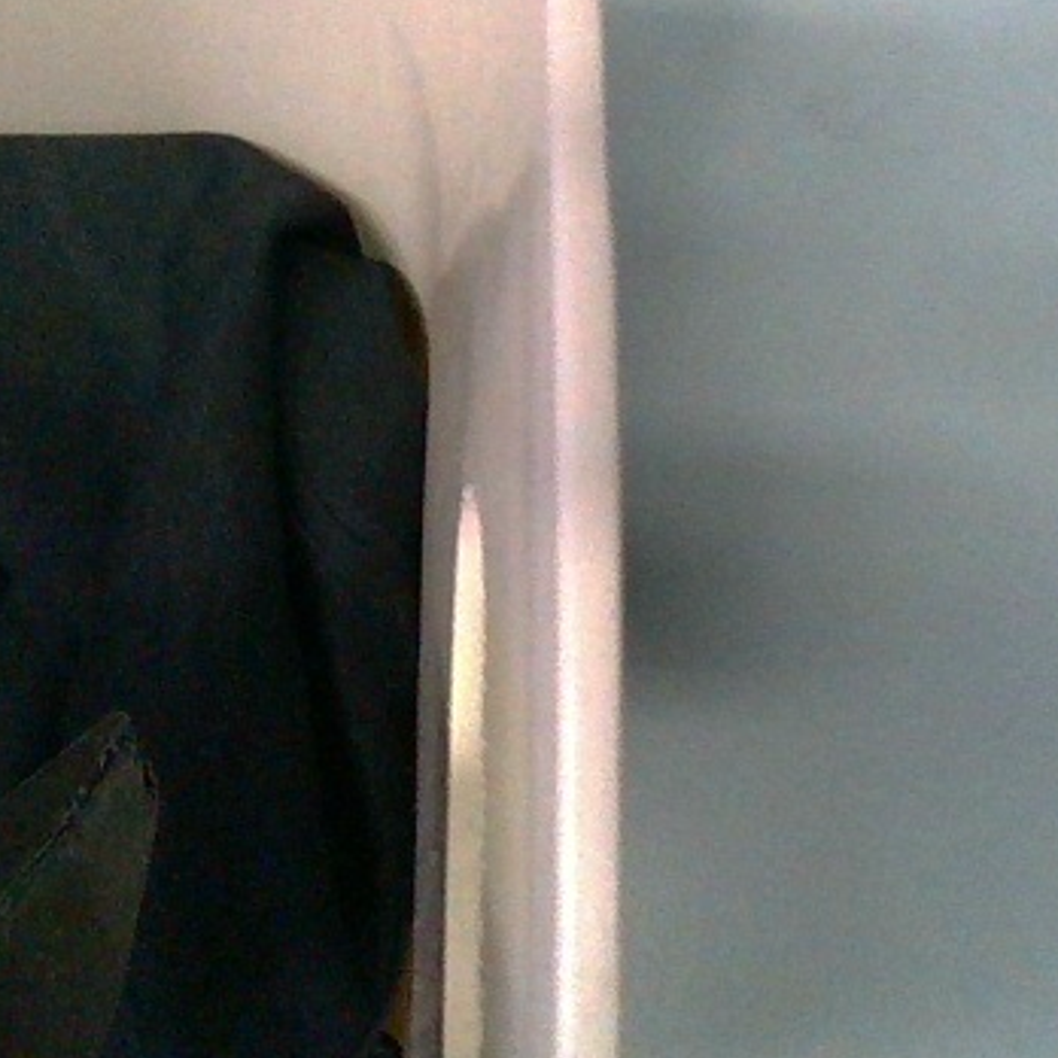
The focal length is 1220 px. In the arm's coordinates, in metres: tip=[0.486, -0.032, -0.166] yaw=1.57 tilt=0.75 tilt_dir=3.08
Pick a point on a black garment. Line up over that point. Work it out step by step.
Black garment: pixel (4, 442)
Going straight down, the gripper lands at: (502, 737)
Gap right in the image ≈ -0.087 m
Gap up in the image ≈ 0.045 m
Image right, in the arm's axes = (cos(yaw), sin(yaw)) = (cos(1.57), sin(1.57)) = (0.001, 1.000)
Image up, in the arm's axes = (-sin(yaw), cos(yaw)) = (-1.000, 0.001)
Move = gap right × image right + gap up × image up = -0.087 × (0.001, 1.000) + 0.045 × (-1.000, 0.001) = (-0.045, -0.087) m
New position = tip + move = (0.486, -0.032) + (-0.045, -0.087) = (0.441, -0.119) m
Length of the move = √((-0.045)² + (-0.087)²) = 0.098 m
Lined up already (within 0.02 m)? 0.098 ≥ 0.02, so no
